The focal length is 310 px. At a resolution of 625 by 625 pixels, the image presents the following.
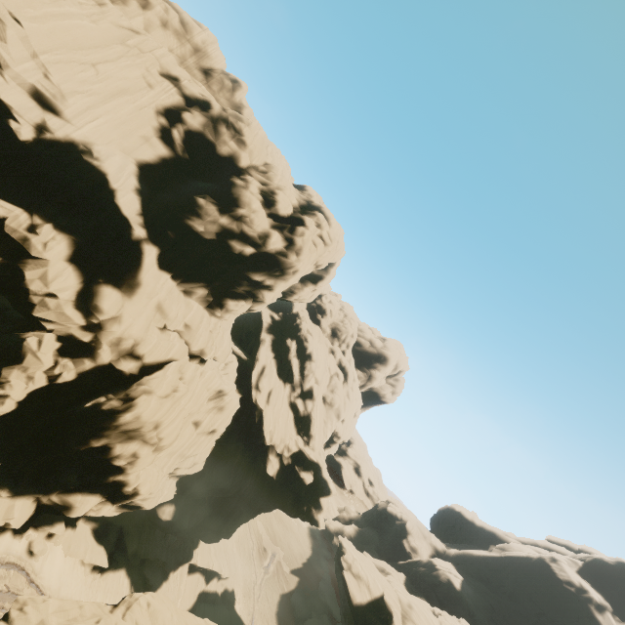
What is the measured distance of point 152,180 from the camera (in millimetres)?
26297

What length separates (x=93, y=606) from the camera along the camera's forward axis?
59.5 feet

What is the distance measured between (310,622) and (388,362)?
49028 mm

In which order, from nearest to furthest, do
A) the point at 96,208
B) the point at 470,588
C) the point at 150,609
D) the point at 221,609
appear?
the point at 150,609 → the point at 96,208 → the point at 221,609 → the point at 470,588

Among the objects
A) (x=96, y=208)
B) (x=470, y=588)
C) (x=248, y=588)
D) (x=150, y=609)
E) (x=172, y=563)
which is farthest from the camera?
(x=470, y=588)

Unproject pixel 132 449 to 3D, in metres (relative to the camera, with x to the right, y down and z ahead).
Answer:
(-13.86, 10.55, 24.03)

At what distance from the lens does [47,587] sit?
23797mm

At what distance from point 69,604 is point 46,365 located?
13.6 m

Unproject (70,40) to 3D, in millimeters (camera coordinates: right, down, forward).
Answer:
(-16979, -19106, 21953)

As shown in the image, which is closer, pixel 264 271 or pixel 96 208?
pixel 96 208

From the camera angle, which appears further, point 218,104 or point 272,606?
point 272,606

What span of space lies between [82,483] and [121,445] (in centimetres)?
491

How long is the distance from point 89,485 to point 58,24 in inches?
1313

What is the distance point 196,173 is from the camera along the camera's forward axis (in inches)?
1174

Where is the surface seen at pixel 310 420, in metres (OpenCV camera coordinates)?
(-0.35, 15.69, 45.44)

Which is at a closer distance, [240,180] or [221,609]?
[240,180]

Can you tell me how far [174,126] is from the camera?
94.1 feet

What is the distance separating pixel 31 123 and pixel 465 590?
86.5 m

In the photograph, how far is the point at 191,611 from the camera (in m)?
37.5

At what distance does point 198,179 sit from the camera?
29.7 meters

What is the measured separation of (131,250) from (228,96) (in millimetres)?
22439

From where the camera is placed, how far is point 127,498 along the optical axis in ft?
87.3

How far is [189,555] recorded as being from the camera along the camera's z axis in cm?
3903
